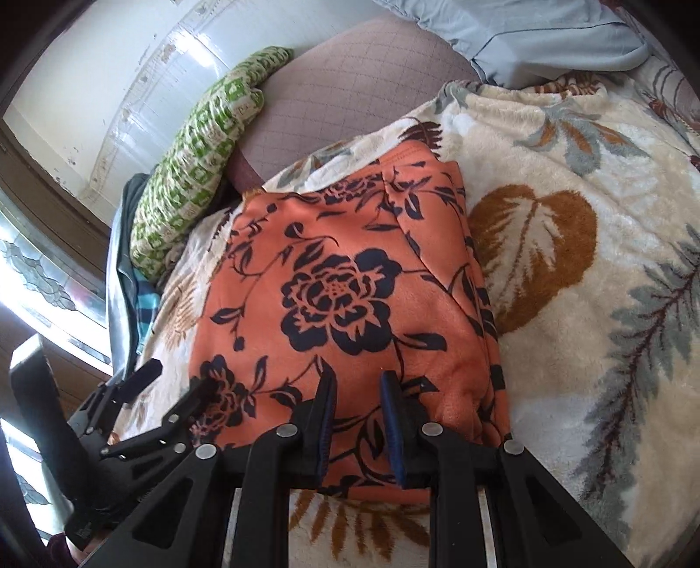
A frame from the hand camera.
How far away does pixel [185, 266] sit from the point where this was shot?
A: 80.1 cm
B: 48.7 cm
B: 48.7 cm
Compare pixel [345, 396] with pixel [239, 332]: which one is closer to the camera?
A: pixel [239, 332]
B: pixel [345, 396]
B: pixel [345, 396]
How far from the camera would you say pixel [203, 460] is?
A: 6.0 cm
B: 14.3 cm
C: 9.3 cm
A: 6.0 cm
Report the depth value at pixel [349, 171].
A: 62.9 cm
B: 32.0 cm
B: 32.0 cm
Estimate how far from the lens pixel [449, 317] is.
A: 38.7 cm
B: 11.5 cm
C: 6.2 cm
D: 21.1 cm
B: 11.5 cm
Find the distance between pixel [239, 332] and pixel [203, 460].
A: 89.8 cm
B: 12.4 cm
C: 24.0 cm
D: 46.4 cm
B: 12.4 cm
